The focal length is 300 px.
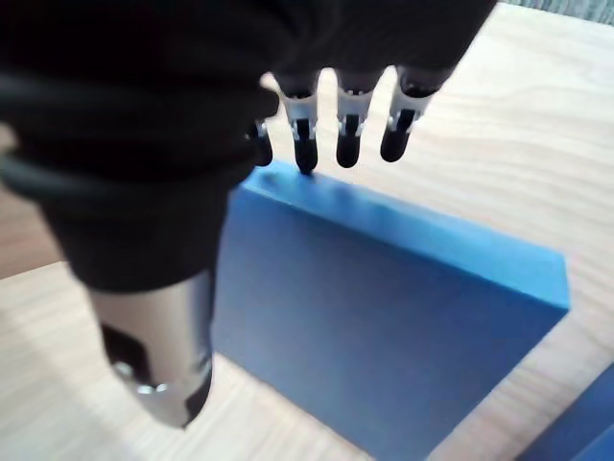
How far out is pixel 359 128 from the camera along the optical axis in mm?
160

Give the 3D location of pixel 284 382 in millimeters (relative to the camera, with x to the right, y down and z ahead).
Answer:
(-6, 109, 241)

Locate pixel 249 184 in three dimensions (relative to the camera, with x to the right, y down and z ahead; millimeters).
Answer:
(-20, -28, 142)

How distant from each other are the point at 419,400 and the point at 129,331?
0.156 metres

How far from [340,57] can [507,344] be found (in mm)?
116

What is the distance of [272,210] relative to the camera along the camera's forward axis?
0.141 meters

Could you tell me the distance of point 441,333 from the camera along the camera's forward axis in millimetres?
127

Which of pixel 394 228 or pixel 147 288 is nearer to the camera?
pixel 147 288

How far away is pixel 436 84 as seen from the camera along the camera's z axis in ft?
0.357

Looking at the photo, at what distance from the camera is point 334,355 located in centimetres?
18.2

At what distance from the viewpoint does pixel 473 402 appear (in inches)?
5.65

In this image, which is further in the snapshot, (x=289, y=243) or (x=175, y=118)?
(x=289, y=243)

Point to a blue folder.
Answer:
[383, 327]

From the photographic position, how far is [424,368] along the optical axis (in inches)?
5.78

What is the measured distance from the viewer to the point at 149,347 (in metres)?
0.072

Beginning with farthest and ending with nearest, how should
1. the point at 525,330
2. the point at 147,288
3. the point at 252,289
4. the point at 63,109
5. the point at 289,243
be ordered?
the point at 252,289, the point at 289,243, the point at 525,330, the point at 147,288, the point at 63,109

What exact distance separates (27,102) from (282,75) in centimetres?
8.7

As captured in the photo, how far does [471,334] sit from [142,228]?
123mm
